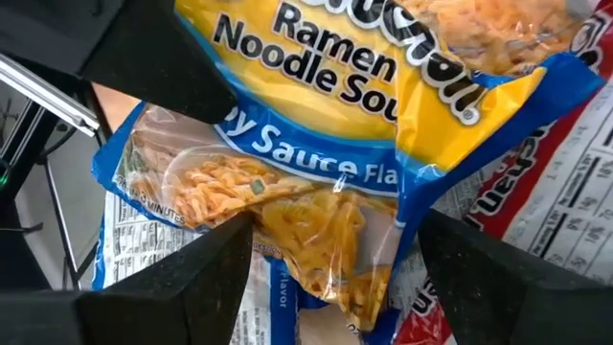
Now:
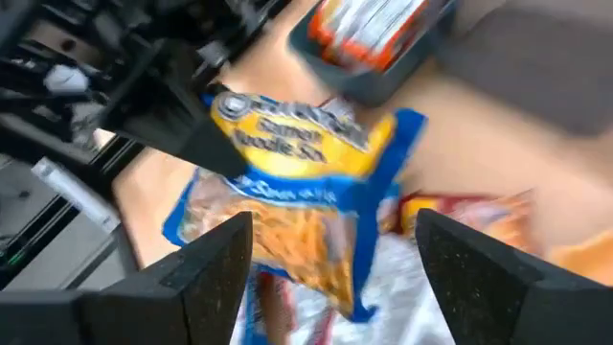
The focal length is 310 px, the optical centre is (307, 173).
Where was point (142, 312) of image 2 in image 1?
on the gripper
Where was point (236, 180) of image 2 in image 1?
moved
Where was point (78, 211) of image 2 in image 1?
[51, 121]
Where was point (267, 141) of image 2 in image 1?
moved
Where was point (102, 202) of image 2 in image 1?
[66, 101]
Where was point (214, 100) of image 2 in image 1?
out of view
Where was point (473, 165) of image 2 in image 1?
out of view
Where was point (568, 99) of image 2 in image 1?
out of view
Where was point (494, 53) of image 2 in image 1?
out of view
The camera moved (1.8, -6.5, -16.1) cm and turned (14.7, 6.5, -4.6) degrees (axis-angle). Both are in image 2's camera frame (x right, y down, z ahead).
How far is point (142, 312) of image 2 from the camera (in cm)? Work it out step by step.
Same point in image 1: it moves with the camera, so can't triangulate
Estimated depth ≈ 4.5 cm
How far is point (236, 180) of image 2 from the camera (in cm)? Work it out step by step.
Same point in image 1: it moved, so can't triangulate
Estimated depth ≈ 16.7 cm
